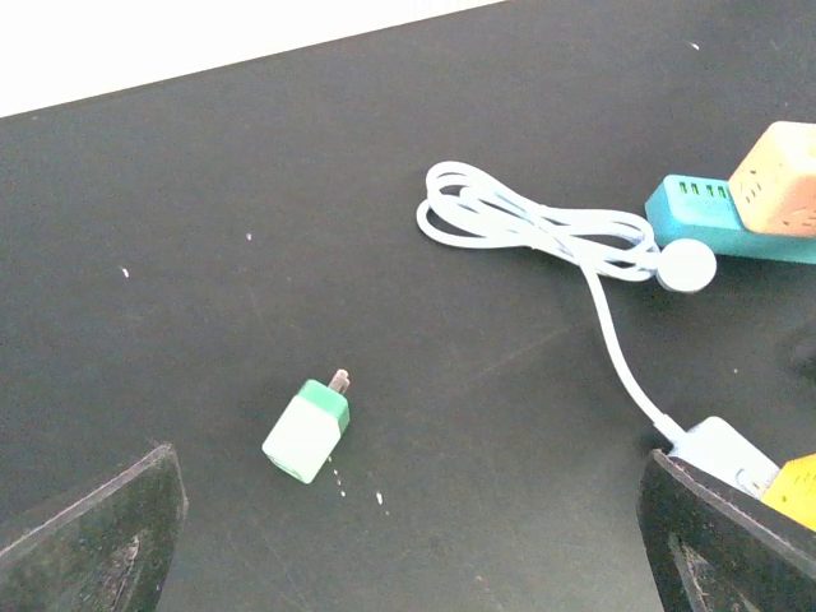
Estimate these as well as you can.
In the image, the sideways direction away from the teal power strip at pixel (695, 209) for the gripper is left.
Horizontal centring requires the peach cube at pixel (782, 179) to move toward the left.
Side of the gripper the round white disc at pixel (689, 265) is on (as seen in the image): right
